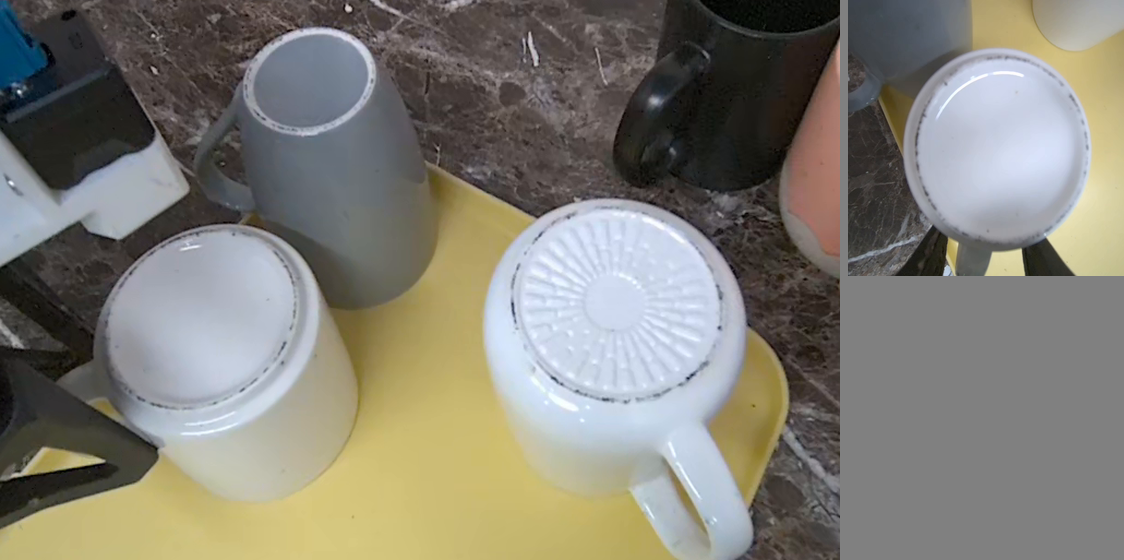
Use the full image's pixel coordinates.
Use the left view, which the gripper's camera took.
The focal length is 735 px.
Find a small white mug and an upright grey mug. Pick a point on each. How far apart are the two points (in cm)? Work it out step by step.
Small white mug: at (223, 382), depth ~ 25.8 cm
Upright grey mug: at (332, 167), depth ~ 28.3 cm
Gap across the image ~ 8.3 cm
Depth gap = 28.3 - 25.8 = 2.5 cm
Total distance = sqrt(gap across the image**2 + depth gap**2) = sqrt(8.3**2 + 2.5**2) = 8.7 cm
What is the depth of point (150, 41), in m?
0.447
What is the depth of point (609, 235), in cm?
26.6
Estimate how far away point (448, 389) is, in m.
0.337
